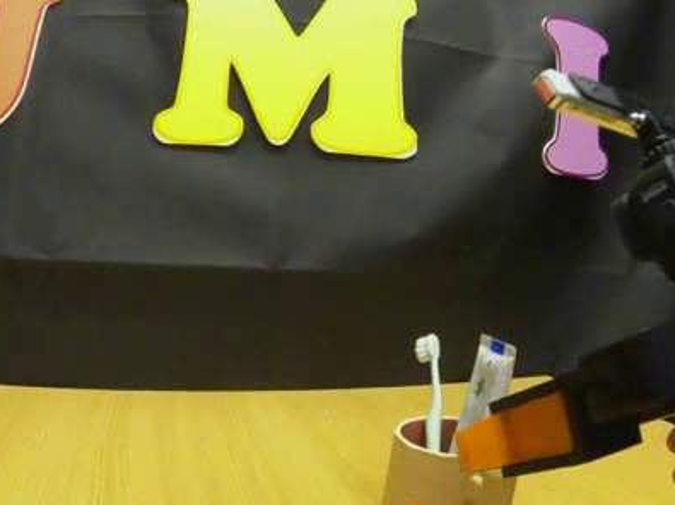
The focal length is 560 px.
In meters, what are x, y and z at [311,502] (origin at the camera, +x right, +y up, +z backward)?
(-0.015, -0.207, -0.362)

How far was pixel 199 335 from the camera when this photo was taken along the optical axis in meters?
0.61

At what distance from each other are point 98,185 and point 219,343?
0.25 m

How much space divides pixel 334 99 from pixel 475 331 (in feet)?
1.30

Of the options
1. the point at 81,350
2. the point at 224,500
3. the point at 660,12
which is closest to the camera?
the point at 224,500

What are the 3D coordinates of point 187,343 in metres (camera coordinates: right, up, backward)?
(-0.174, -0.120, -0.610)

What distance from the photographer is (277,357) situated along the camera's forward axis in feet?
2.12

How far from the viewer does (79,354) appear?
0.57 metres

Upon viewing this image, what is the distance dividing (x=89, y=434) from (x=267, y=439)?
16.9cm

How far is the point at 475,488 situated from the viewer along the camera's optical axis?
270 millimetres

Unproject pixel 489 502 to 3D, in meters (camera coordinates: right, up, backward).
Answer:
(0.090, -0.156, -0.270)

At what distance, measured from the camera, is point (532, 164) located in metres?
0.74

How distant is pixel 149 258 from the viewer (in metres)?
0.59

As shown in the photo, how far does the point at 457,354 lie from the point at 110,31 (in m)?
0.66

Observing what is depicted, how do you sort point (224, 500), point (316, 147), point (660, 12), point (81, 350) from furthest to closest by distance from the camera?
point (660, 12) > point (316, 147) > point (81, 350) > point (224, 500)

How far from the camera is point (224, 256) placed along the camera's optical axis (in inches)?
24.39

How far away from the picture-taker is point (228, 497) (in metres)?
0.36

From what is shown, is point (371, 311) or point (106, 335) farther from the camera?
point (371, 311)

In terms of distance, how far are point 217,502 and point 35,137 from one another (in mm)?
485

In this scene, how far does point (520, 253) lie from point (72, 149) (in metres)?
0.60

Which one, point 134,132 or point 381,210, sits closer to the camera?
point 134,132

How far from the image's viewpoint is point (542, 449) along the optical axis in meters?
0.21

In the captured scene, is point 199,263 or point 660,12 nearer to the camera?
point 199,263
